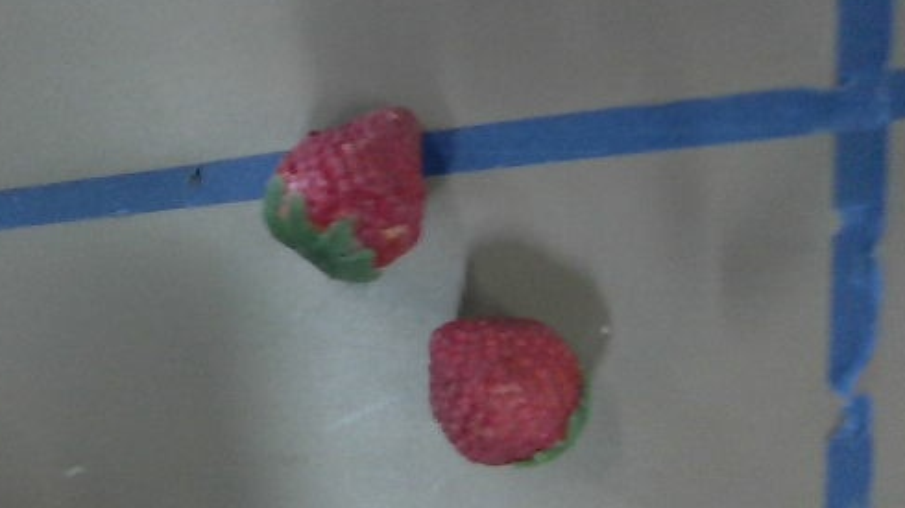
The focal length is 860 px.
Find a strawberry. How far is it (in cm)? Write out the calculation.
Location: (346, 194)
Edges: (264, 202), (426, 191)
Size in pixels = √((426 - 264)² + (202 - 191)²) = 162 px
Physical size ≈ 3.2 cm
Depth = focal length · physical size / size in pixels = 860 · 3.2 / 162 = 17.0 cm
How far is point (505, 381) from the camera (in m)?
0.166
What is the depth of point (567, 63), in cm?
17.3
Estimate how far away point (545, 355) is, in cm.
16.9
